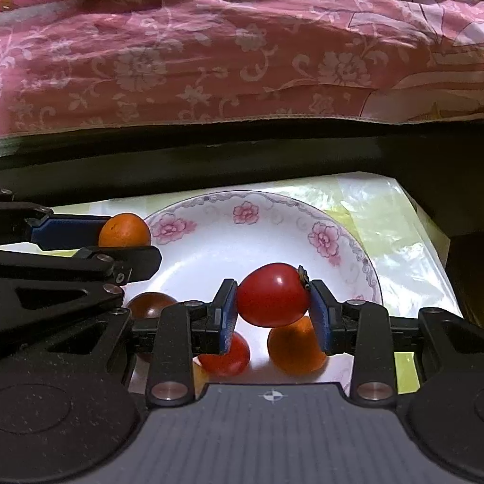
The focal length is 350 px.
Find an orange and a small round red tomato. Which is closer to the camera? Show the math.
Orange: at (124, 229), depth: about 17.3 cm
Small round red tomato: at (271, 297), depth: about 13.2 cm
Depths: 13.2 < 17.3
Closer to the camera: small round red tomato
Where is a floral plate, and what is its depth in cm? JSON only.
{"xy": [208, 237], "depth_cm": 25.9}
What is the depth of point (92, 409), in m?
0.045
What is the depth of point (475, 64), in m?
0.262
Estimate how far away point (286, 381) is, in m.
0.182
